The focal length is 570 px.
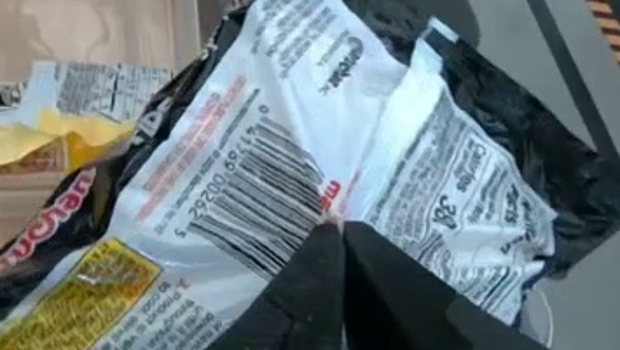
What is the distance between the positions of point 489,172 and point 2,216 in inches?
9.32

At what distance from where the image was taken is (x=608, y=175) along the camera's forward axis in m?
0.153

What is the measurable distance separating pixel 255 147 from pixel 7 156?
0.313 ft

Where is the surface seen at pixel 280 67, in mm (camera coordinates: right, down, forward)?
(-7, -25, 130)

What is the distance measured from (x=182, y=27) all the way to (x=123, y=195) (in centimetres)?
24.6

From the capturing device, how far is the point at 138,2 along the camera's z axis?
1.127 ft

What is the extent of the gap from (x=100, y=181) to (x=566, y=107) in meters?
1.668

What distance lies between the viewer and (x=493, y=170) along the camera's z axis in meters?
0.144

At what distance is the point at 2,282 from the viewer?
0.114 metres

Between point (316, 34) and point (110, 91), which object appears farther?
point (110, 91)

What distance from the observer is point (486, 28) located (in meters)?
1.630

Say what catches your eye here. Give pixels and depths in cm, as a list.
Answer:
- barcode [304,209]: 12.2 cm

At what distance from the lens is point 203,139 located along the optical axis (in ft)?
0.405

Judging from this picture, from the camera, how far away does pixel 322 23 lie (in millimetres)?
140

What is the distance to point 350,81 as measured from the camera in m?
0.136

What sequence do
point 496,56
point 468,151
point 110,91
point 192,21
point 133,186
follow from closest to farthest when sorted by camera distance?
point 133,186, point 468,151, point 110,91, point 192,21, point 496,56

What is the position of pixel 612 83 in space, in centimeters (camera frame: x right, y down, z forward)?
(88.2, -27.0, 169.1)

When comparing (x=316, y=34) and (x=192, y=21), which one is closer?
(x=316, y=34)
